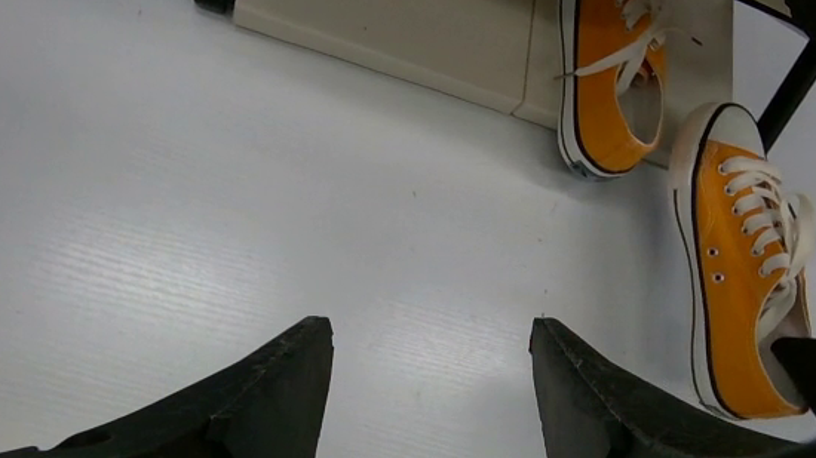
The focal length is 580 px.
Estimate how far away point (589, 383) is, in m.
0.098
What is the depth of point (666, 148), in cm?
52.3
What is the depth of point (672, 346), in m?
0.525
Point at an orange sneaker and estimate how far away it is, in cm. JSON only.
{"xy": [748, 242], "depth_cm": 41.5}
